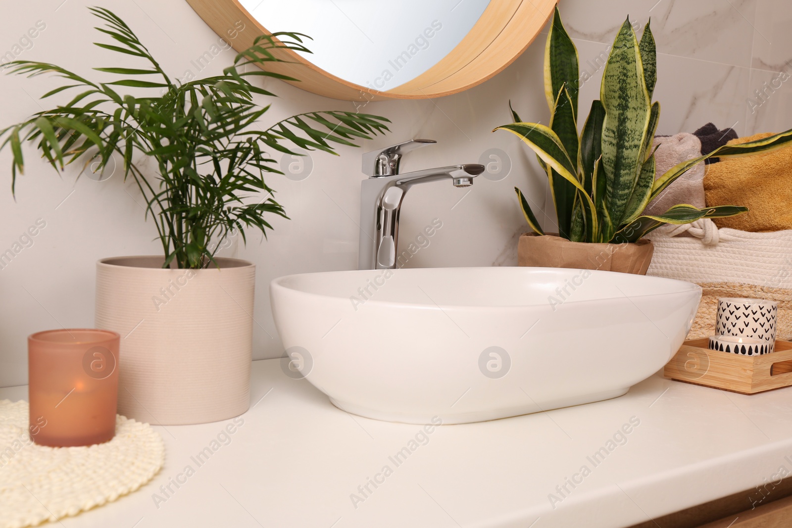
the ribbed beige pot @ x=178, y=337 measured width	14.3 cm
the candle in patterned holder @ x=73, y=386 width across	7.9 cm
the folded towel @ x=684, y=182 vs the black patterned candle holder @ x=748, y=319 closest	the black patterned candle holder
the black patterned candle holder @ x=748, y=319 length	7.5 cm
range to the ribbed beige pot @ x=178, y=337	87.4 cm
the white vessel sink @ x=476, y=337 end-to-end length	40.6 cm
